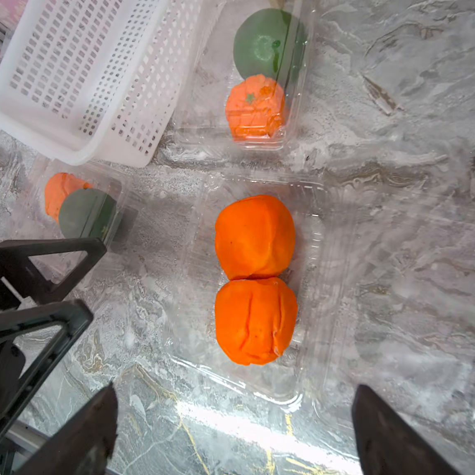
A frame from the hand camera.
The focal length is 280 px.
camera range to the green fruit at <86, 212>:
31.0 centimetres
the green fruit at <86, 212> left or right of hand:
left
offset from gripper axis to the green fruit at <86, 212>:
16.2 centimetres left / 2.2 centimetres down
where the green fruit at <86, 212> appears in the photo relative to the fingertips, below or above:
above
